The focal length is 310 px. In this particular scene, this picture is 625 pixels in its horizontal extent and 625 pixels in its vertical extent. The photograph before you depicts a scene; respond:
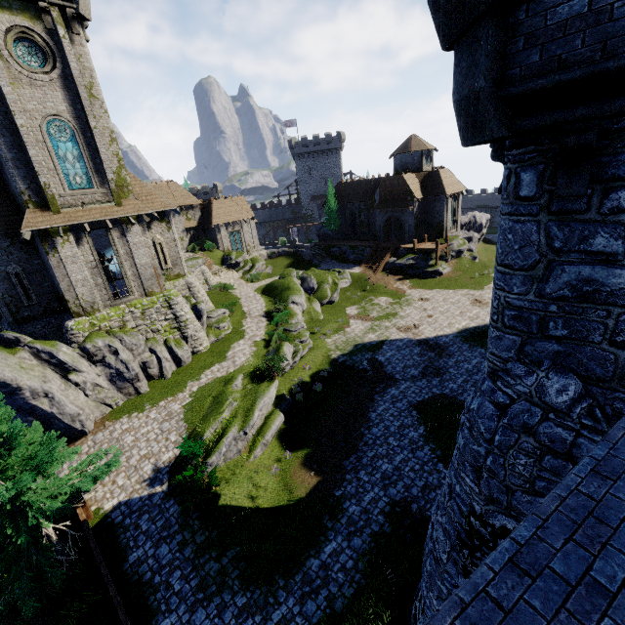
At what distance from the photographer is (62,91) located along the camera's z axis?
17625mm

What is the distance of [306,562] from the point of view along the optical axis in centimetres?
1234

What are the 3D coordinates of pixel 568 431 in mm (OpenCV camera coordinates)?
(4050, 1875, 4938)

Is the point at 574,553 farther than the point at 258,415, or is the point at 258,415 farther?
the point at 258,415

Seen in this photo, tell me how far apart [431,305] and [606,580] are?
3242 centimetres

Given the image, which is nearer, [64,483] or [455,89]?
[455,89]

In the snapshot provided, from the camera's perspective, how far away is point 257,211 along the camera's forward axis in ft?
234

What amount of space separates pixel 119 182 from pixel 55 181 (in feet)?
11.2

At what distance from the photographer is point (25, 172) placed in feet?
56.6

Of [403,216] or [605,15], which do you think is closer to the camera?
[605,15]

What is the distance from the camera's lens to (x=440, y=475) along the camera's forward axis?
1512cm

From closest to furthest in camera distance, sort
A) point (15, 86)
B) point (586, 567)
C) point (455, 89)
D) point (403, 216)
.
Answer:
point (586, 567) → point (455, 89) → point (15, 86) → point (403, 216)

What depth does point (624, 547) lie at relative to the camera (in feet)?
8.73

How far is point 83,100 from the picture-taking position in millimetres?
17953

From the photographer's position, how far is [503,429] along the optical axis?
5.40 m

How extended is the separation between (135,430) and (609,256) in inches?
822

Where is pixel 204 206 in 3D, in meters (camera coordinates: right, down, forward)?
(-15.97, -15.68, 46.25)

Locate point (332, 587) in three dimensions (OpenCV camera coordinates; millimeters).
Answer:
(737, 10123, 11508)

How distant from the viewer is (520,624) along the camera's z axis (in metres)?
2.30

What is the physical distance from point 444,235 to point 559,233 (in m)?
43.4

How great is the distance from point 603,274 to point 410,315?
27.7 metres

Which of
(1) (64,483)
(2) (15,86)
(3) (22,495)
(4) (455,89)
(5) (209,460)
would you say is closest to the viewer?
(4) (455,89)

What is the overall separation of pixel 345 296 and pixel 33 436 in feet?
102
